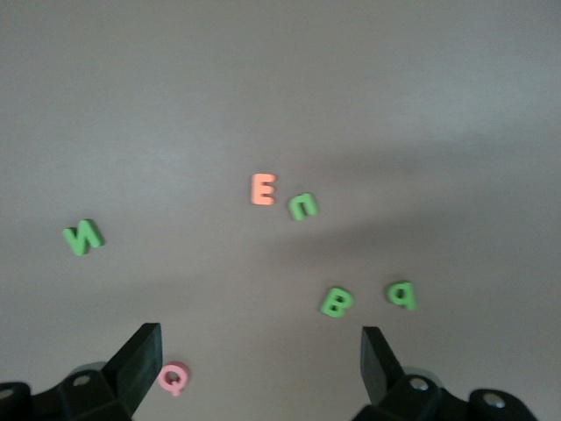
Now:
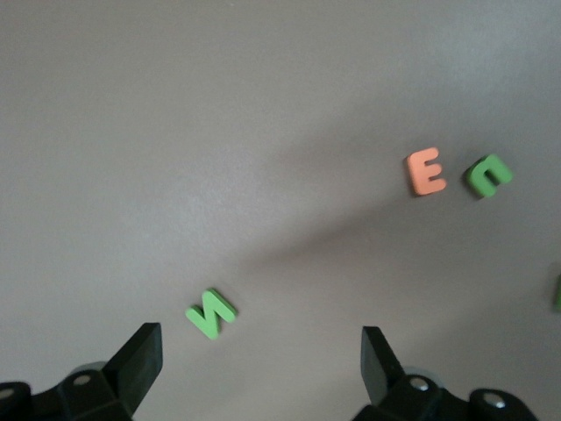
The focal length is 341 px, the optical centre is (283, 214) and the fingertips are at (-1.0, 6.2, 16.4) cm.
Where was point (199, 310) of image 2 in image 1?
[73, 232]
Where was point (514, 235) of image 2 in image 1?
[307, 252]
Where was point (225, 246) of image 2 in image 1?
[109, 192]
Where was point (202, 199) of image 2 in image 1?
[102, 152]
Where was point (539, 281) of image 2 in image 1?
[316, 288]
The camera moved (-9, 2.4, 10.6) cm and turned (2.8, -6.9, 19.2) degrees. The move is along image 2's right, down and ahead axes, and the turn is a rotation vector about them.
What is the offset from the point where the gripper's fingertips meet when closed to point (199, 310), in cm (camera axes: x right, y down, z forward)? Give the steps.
In image 1: (73, 232)
Lens distortion: small
Without the rotation = (73, 232) rotated by (-2.8, 6.9, -19.2) degrees = (143, 305)
Disparity in x = 143 - 199 = -56 px
Pixels from centre = 143 - 283 = -140 px
Depth = (focal length * move right - pixels from centre * move ahead) / disparity = (341 * (-9) - (-140) * 10.6) / (-56) = (-3069 - (-1484)) / (-56) = -1585 / (-56) = 28.3 cm
Right of the camera = (x - centre x) * depth / focal length = (199 - 283) * 28.3 / 341 = -7.0 cm
Down from the camera = (y - centre y) * depth / focal length = (310 - 214) * 28.3 / 341 = 8.0 cm
From the fingertips = (right, down, depth) - fingertips = (-7.0, 8.0, 28.3) - (-1.0, 6.2, 16.4) = (-6.0, 1.8, 11.9) cm
Between the fingers? no
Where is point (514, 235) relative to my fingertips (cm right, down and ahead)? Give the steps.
In image 1: (307, 252)
Lens distortion: small
Without the rotation = (307, 252) rotated by (-2.8, 6.9, -19.2) degrees = (363, 252)
Disparity in x = 363 - 514 = -151 px
Pixels from centre = 363 - 283 = 80 px
Depth = (focal length * move right - pixels from centre * move ahead) / disparity = (341 * (-9) - 80 * 10.6) / (-151) = (-3069 - 848) / (-151) = -3917 / (-151) = 25.9 cm
Right of the camera ≈ 17.7 cm
Down from the camera ≈ 1.6 cm
From the fingertips = (right, down, depth) - fingertips = (17.7, 1.6, 25.9) - (-1.0, 6.2, 16.4) = (18.7, -4.6, 9.5) cm
Between the fingers? no
